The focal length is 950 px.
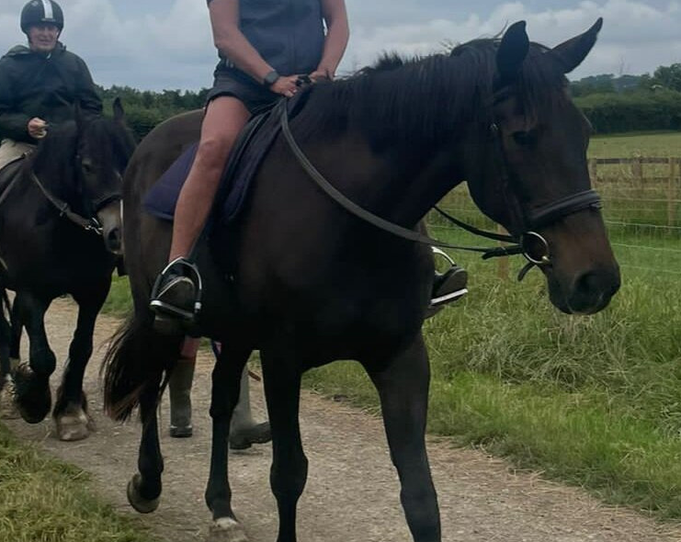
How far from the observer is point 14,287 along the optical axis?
7189 mm

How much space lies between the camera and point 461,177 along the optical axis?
341 centimetres

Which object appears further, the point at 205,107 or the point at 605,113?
the point at 605,113

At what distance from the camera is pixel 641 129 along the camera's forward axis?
3779cm

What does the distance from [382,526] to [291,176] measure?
209cm

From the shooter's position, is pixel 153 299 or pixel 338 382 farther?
pixel 338 382

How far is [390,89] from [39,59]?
191 inches

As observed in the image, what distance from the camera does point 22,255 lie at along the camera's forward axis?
690cm

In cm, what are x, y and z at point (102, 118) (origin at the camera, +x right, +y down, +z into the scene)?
(-167, -107, 665)

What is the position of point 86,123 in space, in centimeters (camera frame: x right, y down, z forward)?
(-178, -104, 665)

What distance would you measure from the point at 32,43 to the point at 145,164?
2.70 meters

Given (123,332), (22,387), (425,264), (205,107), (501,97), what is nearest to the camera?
(501,97)

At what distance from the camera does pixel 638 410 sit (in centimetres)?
664

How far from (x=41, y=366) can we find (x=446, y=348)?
3.43 m

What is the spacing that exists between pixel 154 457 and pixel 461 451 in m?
2.03

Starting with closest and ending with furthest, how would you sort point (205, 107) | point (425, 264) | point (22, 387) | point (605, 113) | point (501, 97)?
point (501, 97), point (425, 264), point (205, 107), point (22, 387), point (605, 113)

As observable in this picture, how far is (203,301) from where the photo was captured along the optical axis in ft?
14.0

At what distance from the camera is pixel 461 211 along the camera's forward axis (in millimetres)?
14128

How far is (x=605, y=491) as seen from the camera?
5.23 metres

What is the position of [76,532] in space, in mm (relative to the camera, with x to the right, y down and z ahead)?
(-1214, 1204, 4401)

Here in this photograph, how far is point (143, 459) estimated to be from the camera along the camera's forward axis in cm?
507

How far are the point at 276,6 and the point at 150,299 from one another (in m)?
1.68

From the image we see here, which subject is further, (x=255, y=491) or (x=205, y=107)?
(x=255, y=491)
